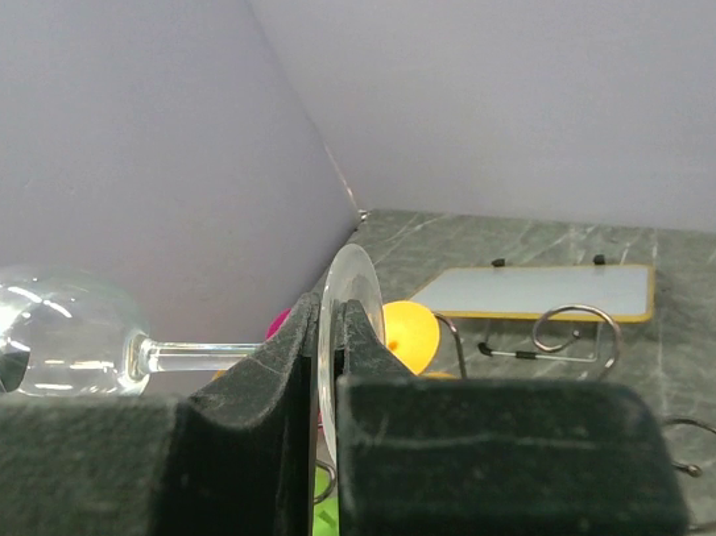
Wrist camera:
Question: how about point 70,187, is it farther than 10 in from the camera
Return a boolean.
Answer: true

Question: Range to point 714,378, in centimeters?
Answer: Estimated at 60.0 cm.

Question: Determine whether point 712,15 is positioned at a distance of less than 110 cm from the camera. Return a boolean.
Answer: true

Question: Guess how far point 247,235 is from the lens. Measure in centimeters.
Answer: That's 89.6 cm.

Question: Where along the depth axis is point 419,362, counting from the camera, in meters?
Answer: About 0.353 m.

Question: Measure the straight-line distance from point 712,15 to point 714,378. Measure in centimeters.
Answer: The distance is about 40.3 cm.

